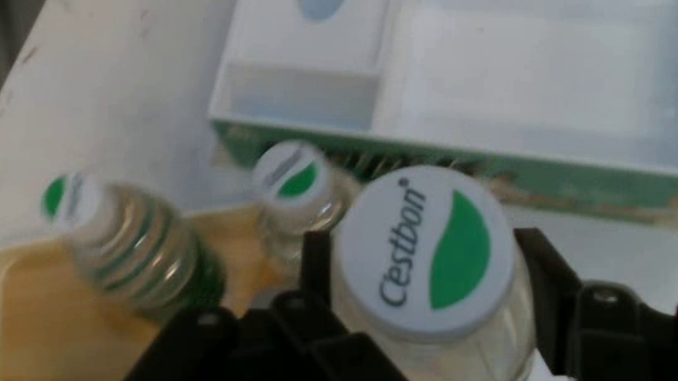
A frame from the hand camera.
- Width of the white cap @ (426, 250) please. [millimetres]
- 37 mm
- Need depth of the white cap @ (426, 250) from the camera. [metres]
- 0.155 m
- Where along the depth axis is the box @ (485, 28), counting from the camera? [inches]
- 21.5 in
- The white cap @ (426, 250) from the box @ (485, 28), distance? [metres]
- 0.419 m
